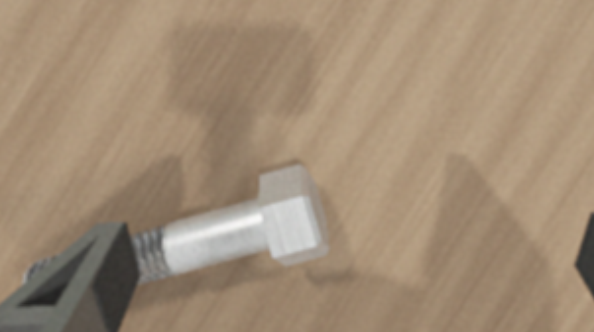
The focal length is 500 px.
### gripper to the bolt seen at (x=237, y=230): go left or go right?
Left

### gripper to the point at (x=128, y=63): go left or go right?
Left

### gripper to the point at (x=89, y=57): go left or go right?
Left

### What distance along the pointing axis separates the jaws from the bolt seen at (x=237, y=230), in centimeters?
4.2 cm

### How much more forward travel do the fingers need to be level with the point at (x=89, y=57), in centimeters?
8.7 cm

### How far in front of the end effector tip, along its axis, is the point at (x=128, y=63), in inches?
3.3 in

